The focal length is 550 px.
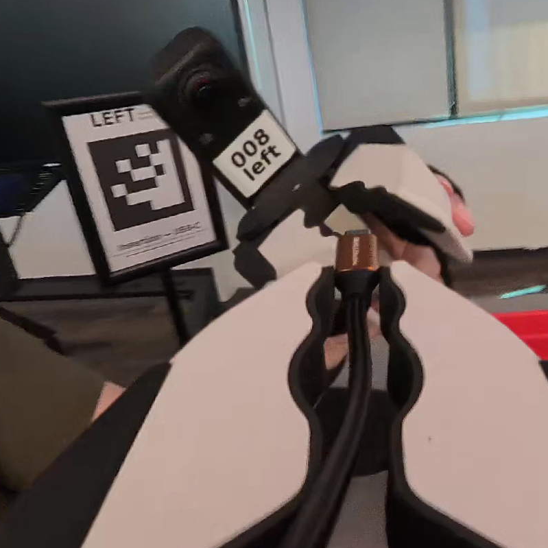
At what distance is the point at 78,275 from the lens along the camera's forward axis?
3.31 m

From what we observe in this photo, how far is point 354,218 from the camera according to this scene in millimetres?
270

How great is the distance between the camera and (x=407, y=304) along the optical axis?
4.23 inches

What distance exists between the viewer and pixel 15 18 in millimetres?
1633

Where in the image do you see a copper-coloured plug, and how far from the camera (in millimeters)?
(355,254), 145 millimeters
